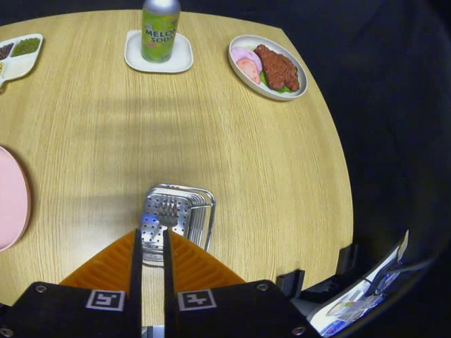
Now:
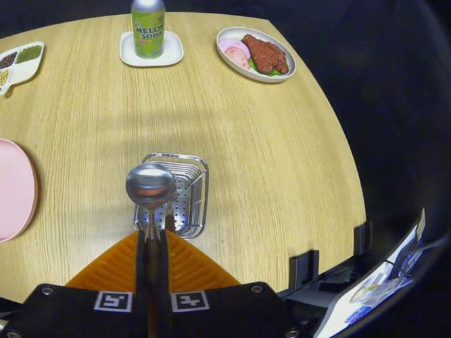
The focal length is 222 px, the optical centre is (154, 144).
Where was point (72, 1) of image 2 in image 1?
out of view
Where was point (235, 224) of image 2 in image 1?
[230, 245]
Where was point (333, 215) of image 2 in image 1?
[323, 237]
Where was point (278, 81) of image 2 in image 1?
[287, 99]
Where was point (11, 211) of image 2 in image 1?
[3, 221]
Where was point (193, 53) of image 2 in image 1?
[203, 60]
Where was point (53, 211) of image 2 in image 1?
[46, 223]
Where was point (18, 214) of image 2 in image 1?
[10, 228]
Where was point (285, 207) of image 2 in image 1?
[279, 230]
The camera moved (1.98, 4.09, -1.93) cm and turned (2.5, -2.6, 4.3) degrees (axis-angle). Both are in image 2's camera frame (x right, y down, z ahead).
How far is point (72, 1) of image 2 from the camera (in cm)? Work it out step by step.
In image 1: out of view, so can't triangulate
Depth by eye ≈ 54.6 cm
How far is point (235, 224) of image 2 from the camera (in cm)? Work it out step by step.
In image 1: (230, 245)
Lens distortion: too large to triangulate
Depth by eye ≈ 28.9 cm
